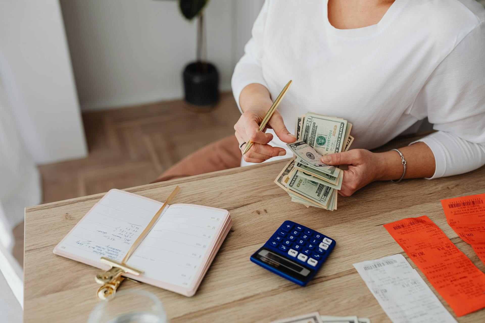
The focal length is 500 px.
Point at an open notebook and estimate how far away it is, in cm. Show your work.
Position in the image: (158, 249)
Opposite edges: (70, 231), (219, 246)
Apparent span = √((219 − 70)² + (246 − 231)²) = 150 px
Real span ≈ 19.9 cm
Distance from the camera = focal length × real span ÷ apparent span = 500 × 19.9 ÷ 150 = 66.3 cm
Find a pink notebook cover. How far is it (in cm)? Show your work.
Position in the image: (149, 280)
Opposite edges: (56, 245), (218, 250)
Apparent span = √((218 − 56)² + (250 − 245)²) = 162 px
Real span ≈ 20.5 cm
Distance from the camera = focal length × real span ÷ apparent span = 500 × 20.5 ÷ 162 = 63.3 cm
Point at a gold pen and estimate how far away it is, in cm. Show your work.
Position in the image: (269, 113)
Opposite edges: (243, 153), (291, 80)
Apparent span = √((291 − 243)² + (153 − 80)²) = 87 px
Real span ≈ 13.4 cm
Distance from the camera = focal length × real span ÷ apparent span = 500 × 13.4 ÷ 87 = 77.0 cm
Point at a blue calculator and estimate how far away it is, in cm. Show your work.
Position in the image: (294, 252)
Opposite edges: (250, 258), (334, 246)
Apparent span = √((334 − 250)² + (258 − 246)²) = 85 px
Real span ≈ 11.0 cm
Distance from the camera = focal length × real span ÷ apparent span = 500 × 11.0 ÷ 85 = 64.7 cm
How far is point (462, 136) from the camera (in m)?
0.808
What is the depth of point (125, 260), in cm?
63.1
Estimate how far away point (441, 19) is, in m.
0.736
